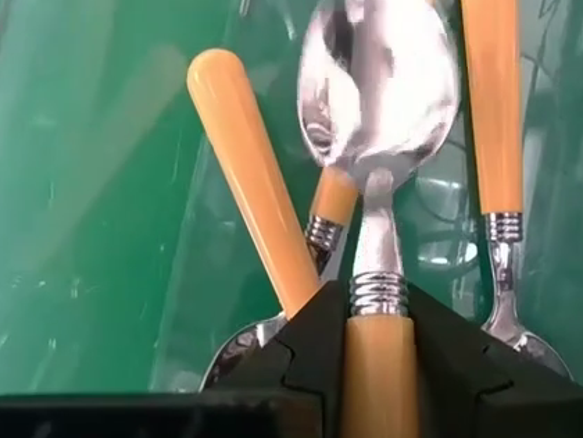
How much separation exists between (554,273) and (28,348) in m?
0.193

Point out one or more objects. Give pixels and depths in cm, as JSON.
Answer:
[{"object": "shiny metal-bowled spoon", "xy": [376, 217], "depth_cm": 9.7}]

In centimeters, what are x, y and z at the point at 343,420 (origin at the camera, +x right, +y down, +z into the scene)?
(0.9, 3.4, 7.5)

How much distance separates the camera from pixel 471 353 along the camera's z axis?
67 millimetres

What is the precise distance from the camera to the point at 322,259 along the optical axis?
0.146 metres

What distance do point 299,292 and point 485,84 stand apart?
9.0 centimetres

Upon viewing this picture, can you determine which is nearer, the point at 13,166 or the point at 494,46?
the point at 494,46

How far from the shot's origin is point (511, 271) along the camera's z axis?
140mm

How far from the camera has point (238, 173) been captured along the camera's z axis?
0.460 feet

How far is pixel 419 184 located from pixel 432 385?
9.2 cm

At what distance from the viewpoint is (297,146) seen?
0.164 m

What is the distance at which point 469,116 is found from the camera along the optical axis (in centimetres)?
15.1

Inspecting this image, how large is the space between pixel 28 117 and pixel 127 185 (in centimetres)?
5.0

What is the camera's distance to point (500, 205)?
0.457ft

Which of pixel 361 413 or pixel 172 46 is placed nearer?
pixel 361 413

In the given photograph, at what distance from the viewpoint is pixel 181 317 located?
0.167 m

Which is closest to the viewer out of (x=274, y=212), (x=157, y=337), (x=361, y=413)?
(x=361, y=413)

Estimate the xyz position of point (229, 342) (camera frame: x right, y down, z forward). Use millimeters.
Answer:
(-20, 41, 152)
